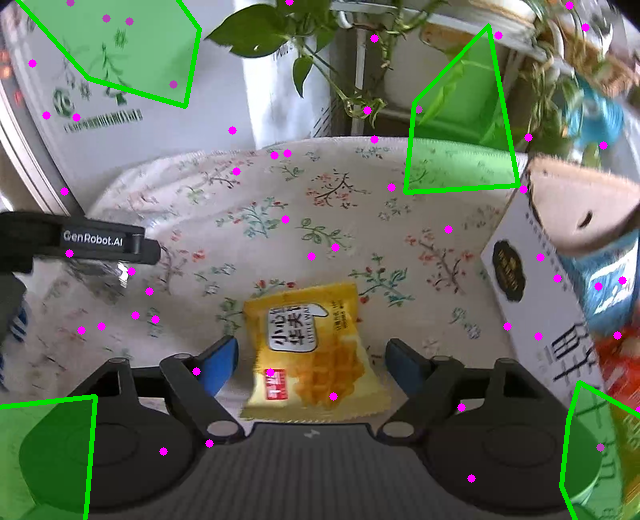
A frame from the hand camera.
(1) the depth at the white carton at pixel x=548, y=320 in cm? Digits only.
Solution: 11.8
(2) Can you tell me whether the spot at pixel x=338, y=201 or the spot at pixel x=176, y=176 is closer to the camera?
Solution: spot at pixel x=338, y=201
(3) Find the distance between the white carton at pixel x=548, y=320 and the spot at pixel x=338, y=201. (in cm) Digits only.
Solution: 18.0
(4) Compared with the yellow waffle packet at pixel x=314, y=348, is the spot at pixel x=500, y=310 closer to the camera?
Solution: No
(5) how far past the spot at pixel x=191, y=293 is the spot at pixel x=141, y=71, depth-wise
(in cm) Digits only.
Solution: 4.1
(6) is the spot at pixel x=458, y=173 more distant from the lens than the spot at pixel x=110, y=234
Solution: Yes
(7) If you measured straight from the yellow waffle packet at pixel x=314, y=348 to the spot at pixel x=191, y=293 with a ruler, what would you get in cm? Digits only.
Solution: 9.6
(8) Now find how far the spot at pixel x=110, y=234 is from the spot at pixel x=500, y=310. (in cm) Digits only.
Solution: 23.8
